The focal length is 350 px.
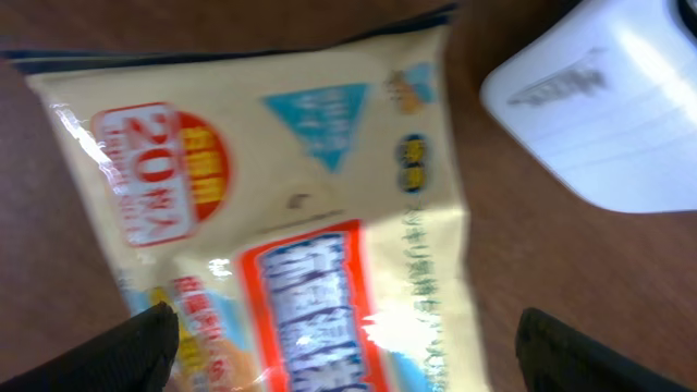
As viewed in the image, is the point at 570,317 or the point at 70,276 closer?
the point at 70,276

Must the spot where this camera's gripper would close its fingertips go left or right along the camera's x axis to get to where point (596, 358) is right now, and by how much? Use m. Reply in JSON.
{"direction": "right", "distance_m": 0.048}

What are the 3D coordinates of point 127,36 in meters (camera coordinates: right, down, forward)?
(-0.085, -0.062, 0.137)

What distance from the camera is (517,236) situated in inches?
6.50

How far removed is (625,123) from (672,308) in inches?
5.10

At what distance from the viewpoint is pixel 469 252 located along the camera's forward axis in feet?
0.53

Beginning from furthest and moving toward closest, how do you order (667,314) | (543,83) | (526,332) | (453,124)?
(667,314) > (453,124) > (543,83) > (526,332)

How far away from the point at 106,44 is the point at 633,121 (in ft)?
0.62

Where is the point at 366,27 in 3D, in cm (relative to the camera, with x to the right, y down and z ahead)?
(0.9, -7.2, 15.2)

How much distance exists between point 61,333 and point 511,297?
18.9 cm

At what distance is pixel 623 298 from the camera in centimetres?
17.5

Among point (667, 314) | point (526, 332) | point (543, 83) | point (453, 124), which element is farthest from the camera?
point (667, 314)

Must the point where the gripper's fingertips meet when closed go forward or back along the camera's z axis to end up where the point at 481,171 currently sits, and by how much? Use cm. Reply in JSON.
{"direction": "forward", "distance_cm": 6.7}

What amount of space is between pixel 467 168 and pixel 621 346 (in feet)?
0.40

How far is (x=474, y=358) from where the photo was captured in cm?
16.1

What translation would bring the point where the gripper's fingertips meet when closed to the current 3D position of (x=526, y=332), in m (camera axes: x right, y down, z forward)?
(0.047, 0.001, -0.005)

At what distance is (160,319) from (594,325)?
0.19 metres

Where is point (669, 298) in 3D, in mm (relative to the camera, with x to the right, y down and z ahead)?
(166, 53, 179)

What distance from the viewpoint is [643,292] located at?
0.18 meters

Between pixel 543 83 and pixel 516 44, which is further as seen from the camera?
pixel 516 44

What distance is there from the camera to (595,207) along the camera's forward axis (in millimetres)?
172

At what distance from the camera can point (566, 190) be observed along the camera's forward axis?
0.17 metres

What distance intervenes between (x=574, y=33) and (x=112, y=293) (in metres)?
0.19

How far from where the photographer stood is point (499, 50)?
0.16 metres

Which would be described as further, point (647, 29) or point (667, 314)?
point (667, 314)

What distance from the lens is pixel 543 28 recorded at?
0.546ft

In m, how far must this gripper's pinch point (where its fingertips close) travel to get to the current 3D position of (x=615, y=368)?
0.06
